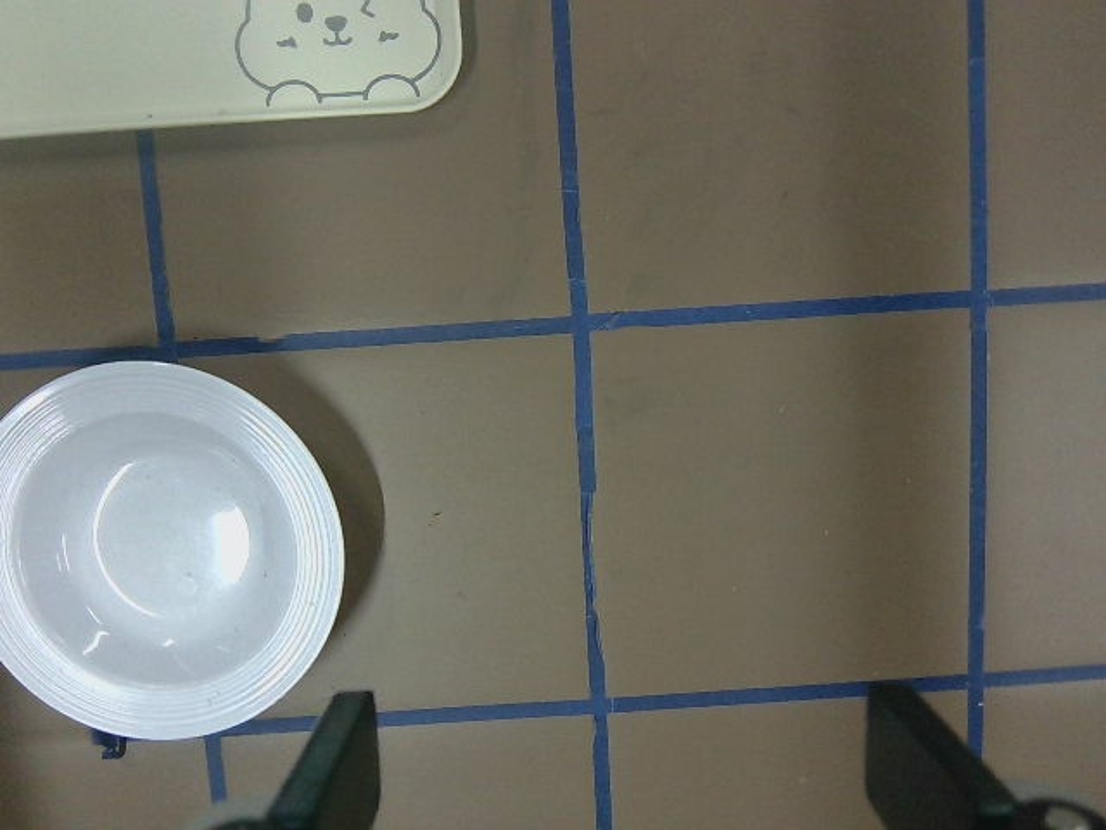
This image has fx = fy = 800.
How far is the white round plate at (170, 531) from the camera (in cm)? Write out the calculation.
Real span ≈ 22.2 cm
Edges: (171, 365), (171, 737)
Apparent span = 737 - 365 = 372 px
Depth = focal length × real span / apparent span = 800 × 22.2 / 372 = 47.7 cm
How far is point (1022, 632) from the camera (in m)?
0.510
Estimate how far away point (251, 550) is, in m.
0.491
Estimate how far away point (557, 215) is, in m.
0.474
